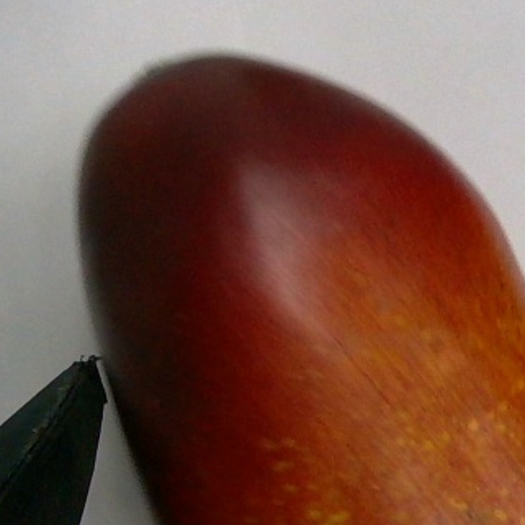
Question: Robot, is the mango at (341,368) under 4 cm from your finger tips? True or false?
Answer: True.

